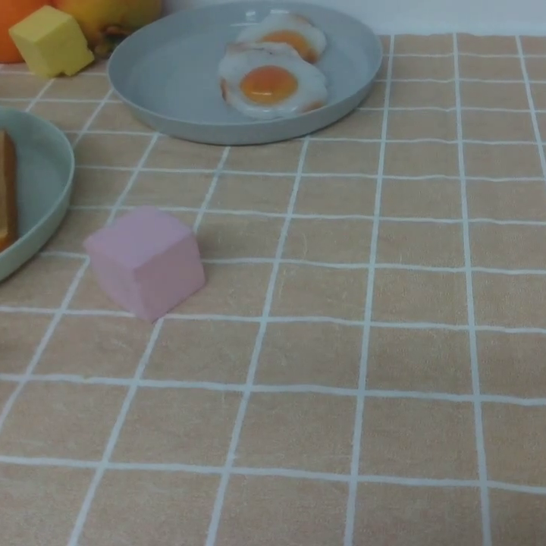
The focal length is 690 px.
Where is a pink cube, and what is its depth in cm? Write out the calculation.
Position in the image: (142, 251)
Opposite edges: (120, 217), (175, 305)
Size in pixels = sqrt((175 - 120)**2 + (305 - 217)**2) = 104 px
Physical size ~ 4.8 cm
Distance from the camera = focal length * physical size / size in pixels = 690 * 4.8 / 104 = 31.8 cm
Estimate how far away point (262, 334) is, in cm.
31.2
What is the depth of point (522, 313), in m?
0.318
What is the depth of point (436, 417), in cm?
27.7
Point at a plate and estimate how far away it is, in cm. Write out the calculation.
Position in the image: (163, 63)
Opposite edges: (110, 82), (381, 63)
Size in pixels = sqrt((381 - 110)**2 + (82 - 63)**2) = 272 px
Physical size ~ 18.1 cm
Distance from the camera = focal length * physical size / size in pixels = 690 * 18.1 / 272 = 45.9 cm
